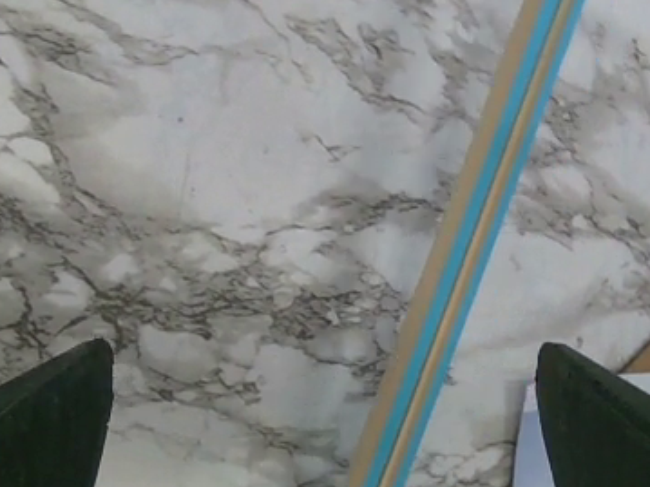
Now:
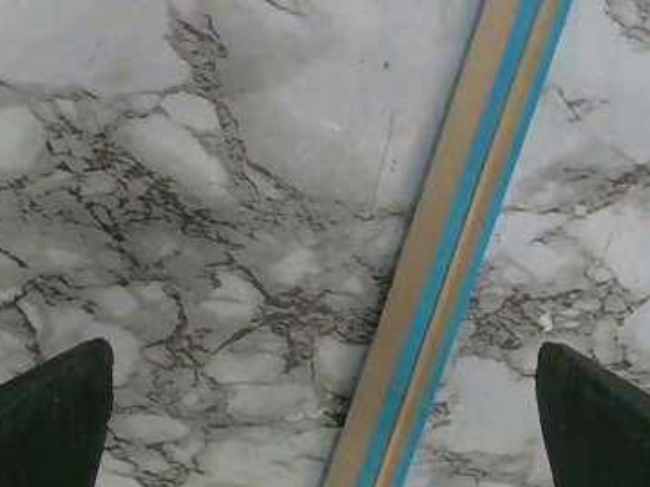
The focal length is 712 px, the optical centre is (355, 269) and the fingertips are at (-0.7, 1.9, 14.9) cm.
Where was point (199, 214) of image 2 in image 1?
[39, 226]
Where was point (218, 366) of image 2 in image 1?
[58, 347]
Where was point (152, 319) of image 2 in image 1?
[2, 306]
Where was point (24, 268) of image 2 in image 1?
out of view
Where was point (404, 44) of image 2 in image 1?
[193, 105]
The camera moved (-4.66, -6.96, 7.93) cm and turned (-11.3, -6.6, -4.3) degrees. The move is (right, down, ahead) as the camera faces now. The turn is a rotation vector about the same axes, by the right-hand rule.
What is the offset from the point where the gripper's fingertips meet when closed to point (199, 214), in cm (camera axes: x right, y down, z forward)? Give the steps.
Match in image 1: (39, 226)
Lens distortion: small
Corrected for the turn = (39, 226) rotated by (11.3, 6.6, 4.3) degrees = (133, 66)
Disparity in y = 66 - 214 = -148 px
Pixels from centre = 66 - 269 = -203 px
Depth = (focal length * move down - pixels from centre * move ahead) / disparity = (712 * (-6.96) - (-203) * 7.93) / (-148) = (-4955.52 - (-1609.79)) / (-148) = -3345.73 / (-148) = 22.6 cm
Right of the camera = (x - centre x) * depth / focal length = (199 - 355) * 22.6 / 712 = -5.0 cm
Down from the camera = (y - centre y) * depth / focal length = (214 - 269) * 22.6 / 712 = -1.7 cm
Offset = (right, down, depth) - fingertips = (-5.0, -1.7, 22.6) - (-0.7, 1.9, 14.9) = (-4.3, -3.6, 7.7) cm
Would the fingertips close on that exact spot? no
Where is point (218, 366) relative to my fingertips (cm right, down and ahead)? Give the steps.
Match in image 1: (58, 347)
Lens distortion: small
Corrected for the turn = (58, 347) rotated by (11.3, 6.6, 4.3) degrees = (151, 187)
Disparity in y = 187 - 366 = -179 px
Pixels from centre = 187 - 269 = -82 px
Depth = (focal length * move down - pixels from centre * move ahead) / disparity = (712 * (-6.96) - (-82) * 7.93) / (-179) = (-4955.52 - (-650.26)) / (-179) = -4305.26 / (-179) = 24.1 cm
Right of the camera = (x - centre x) * depth / focal length = (218 - 355) * 24.1 / 712 = -4.6 cm
Down from the camera = (y - centre y) * depth / focal length = (366 - 269) * 24.1 / 712 = 3.3 cm
Offset = (right, down, depth) - fingertips = (-4.6, 3.3, 24.1) - (-0.7, 1.9, 14.9) = (-3.9, 1.4, 9.2) cm
Would the fingertips close on that exact spot? no
